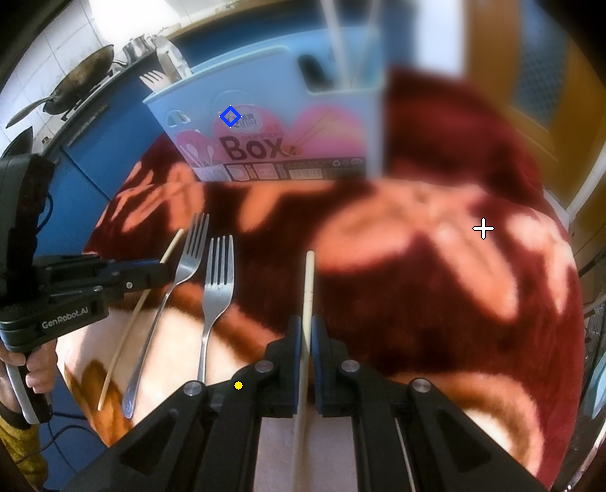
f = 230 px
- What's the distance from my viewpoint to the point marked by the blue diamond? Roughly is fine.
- The point marked by the blue diamond sits about 133 mm away.
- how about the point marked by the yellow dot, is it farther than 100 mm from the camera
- no
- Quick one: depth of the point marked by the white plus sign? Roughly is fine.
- Close to 120 mm.
